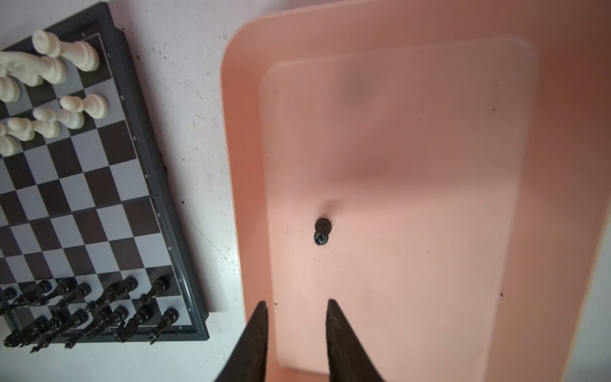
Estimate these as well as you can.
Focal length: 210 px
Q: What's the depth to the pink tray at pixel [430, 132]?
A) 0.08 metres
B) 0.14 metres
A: B) 0.14 metres
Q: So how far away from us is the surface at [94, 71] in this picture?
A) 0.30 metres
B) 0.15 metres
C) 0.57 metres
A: B) 0.15 metres
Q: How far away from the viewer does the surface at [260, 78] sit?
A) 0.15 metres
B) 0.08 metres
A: A) 0.15 metres
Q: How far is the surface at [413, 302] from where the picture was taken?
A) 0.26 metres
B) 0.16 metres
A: B) 0.16 metres
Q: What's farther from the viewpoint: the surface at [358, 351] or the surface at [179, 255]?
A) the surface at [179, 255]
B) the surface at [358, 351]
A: A) the surface at [179, 255]
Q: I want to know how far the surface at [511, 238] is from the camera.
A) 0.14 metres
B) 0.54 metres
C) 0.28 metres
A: A) 0.14 metres
